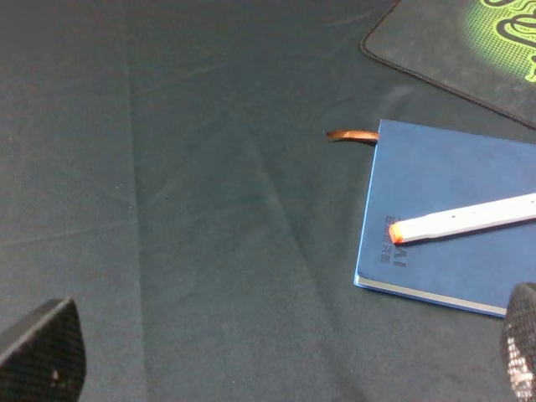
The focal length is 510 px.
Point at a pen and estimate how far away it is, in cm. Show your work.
Pixel: (469, 219)
Edges: (461, 207), (465, 232)
Apparent span = √((465 − 461)² + (232 − 207)²) = 25 px
Actual span ≈ 1.8 cm
Distance from the camera = focal length × actual span / apparent span = 510 × 1.8 / 25 = 36.7 cm
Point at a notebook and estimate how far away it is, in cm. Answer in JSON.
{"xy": [452, 167], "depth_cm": 40.8}
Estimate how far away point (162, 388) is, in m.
0.330
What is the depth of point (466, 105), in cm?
46.2
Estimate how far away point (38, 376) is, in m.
0.091
